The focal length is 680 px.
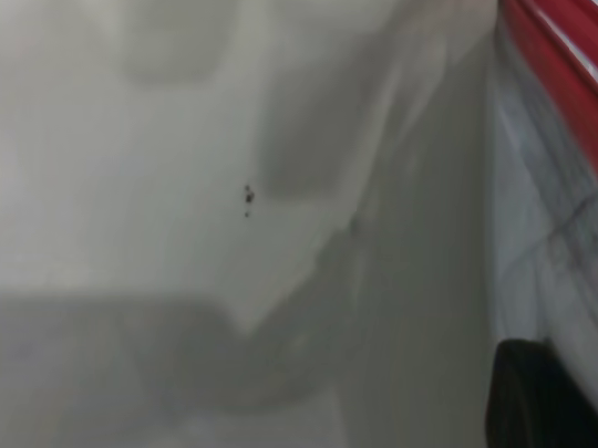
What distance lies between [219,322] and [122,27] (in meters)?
0.078

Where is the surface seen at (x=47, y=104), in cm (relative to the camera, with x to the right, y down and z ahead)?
(-5.9, -2.8, 16.1)

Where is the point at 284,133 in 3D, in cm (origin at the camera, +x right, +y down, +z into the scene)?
(-0.4, -2.5, 18.7)

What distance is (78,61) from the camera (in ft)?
0.543

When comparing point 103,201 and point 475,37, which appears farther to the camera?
point 475,37

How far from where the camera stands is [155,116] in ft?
0.563

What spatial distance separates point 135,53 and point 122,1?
14 millimetres

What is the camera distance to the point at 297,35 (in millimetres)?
192

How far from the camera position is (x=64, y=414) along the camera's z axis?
15.5 centimetres

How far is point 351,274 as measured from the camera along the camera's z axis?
7.52 inches

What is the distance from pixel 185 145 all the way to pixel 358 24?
0.067m

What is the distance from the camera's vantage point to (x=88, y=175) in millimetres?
163

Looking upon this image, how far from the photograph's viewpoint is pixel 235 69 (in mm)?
182

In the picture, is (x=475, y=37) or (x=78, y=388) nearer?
(x=78, y=388)

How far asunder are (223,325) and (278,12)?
88mm

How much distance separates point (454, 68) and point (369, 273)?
73 millimetres

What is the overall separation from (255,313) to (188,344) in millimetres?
19

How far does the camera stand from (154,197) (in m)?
0.169

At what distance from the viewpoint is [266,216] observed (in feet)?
0.599

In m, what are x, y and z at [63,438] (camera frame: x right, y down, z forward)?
(-0.053, 0.049, 0.154)

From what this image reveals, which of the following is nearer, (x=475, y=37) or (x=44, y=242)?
(x=44, y=242)
